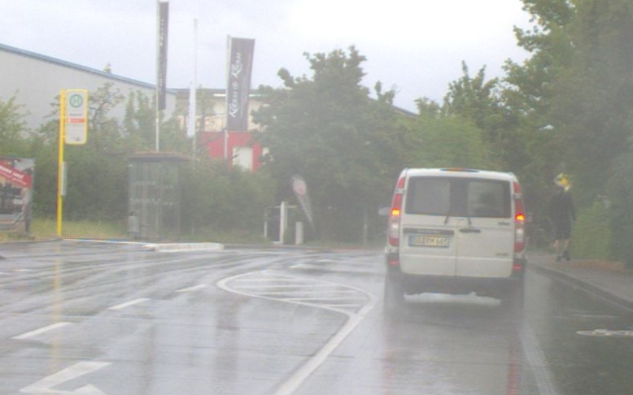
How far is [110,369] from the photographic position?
22666 millimetres

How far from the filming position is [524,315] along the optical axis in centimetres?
3456

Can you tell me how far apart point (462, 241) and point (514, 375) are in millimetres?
1828

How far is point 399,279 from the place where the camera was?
35.0m

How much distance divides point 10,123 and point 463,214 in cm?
4361

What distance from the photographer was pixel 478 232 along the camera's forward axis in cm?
3551

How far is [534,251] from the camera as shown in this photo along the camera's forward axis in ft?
116

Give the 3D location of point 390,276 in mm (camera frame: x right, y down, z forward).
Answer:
(953, 1013, 35750)

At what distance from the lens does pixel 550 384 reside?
3533cm

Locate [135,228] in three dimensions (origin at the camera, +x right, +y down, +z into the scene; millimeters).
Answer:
(-5169, 895, 79547)

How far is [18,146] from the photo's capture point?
75.5 meters

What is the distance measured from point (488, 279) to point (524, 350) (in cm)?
102

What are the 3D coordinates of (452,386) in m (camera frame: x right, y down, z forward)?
(1.75, 2.40, 35.57)

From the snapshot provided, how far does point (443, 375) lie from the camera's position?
35539 mm

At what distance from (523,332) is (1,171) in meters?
32.0

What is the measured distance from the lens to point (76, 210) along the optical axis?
69.6 m
